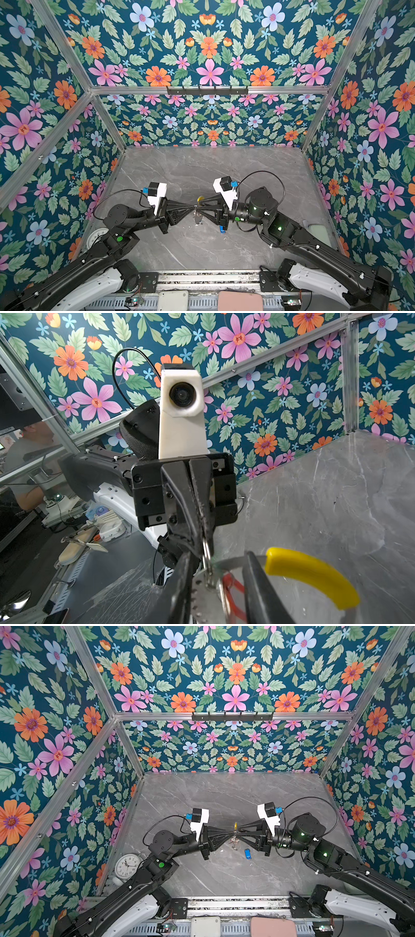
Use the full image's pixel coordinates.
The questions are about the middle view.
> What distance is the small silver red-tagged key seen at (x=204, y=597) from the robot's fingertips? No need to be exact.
0.03 m
